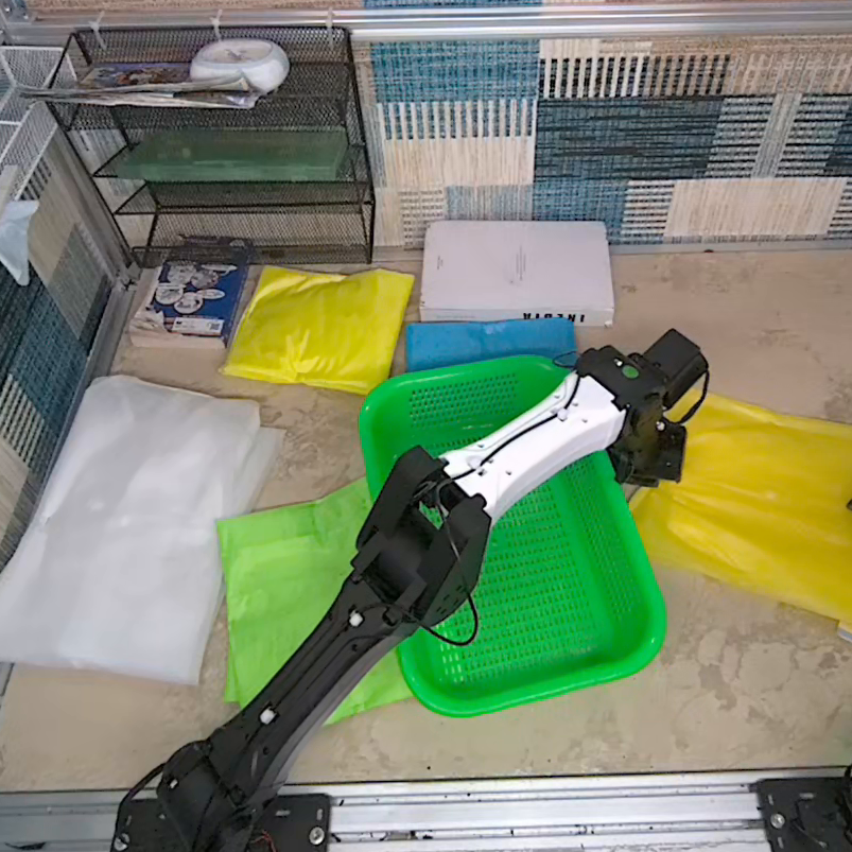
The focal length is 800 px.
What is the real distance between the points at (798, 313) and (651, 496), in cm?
38.5
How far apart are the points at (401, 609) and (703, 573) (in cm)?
41.0
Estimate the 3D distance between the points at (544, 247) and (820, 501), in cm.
51.0
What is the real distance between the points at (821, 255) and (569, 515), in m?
0.617
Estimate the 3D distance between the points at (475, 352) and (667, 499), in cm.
31.2
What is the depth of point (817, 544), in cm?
90.0
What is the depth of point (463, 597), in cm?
65.6
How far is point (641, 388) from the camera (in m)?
0.743
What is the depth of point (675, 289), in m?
1.186
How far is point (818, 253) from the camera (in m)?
1.248
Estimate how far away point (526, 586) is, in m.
0.887
